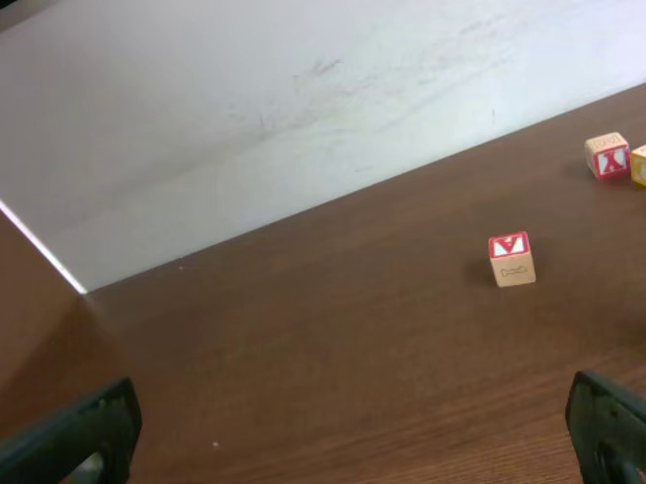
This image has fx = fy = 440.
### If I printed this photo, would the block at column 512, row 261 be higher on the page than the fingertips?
Yes.

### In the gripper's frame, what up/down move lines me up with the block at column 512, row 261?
3.5 in down.

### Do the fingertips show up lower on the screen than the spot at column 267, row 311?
Yes.

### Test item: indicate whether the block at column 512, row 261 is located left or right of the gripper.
Right.

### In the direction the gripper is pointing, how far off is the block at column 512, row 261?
8.9 in.

